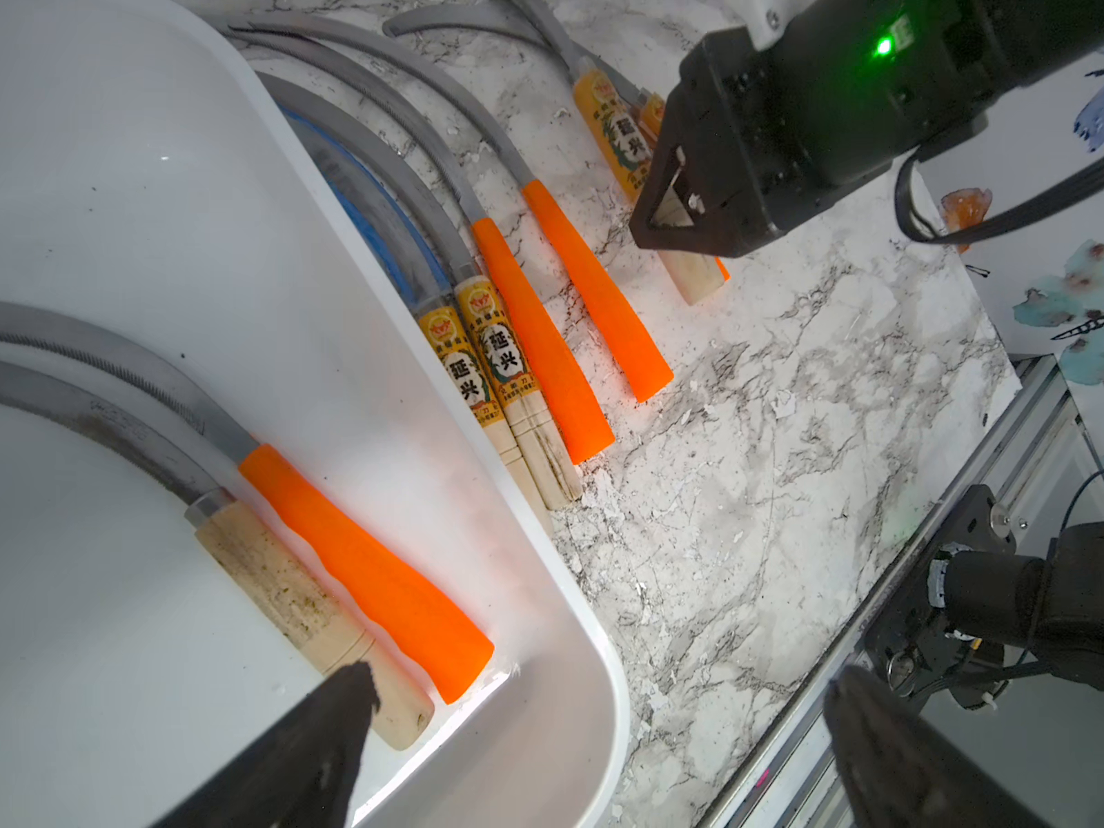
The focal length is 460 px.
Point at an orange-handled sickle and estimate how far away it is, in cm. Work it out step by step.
Location: (431, 631)
Edge pixels: (260, 446), (475, 679)
Apparent span = √((475 - 260)² + (679 - 446)²) = 317 px
Real span ≈ 14.8 cm
Depth = focal length × real span / apparent span = 460 × 14.8 / 317 = 21.5 cm
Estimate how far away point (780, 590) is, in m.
0.334
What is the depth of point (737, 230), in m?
0.167
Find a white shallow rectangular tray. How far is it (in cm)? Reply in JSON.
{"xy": [127, 199], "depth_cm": 21.3}
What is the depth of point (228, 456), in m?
0.214
